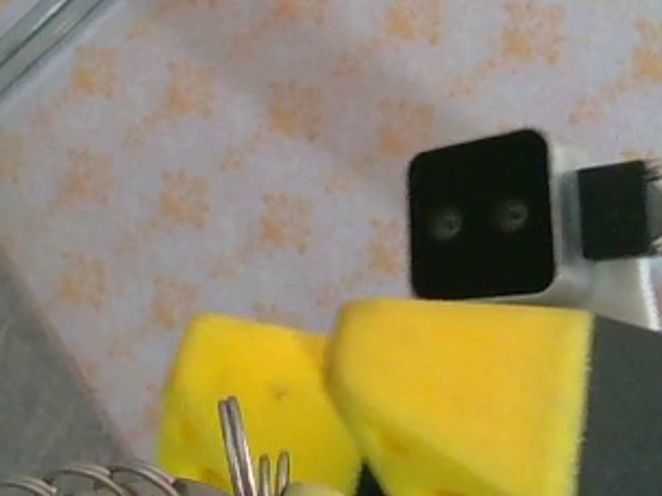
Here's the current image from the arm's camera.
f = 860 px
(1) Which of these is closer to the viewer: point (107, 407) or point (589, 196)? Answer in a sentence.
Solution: Point (589, 196) is closer to the camera.
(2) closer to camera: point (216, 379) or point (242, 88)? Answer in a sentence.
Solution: Point (216, 379) is closer to the camera.
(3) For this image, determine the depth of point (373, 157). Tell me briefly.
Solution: Somewhere near 692 mm.
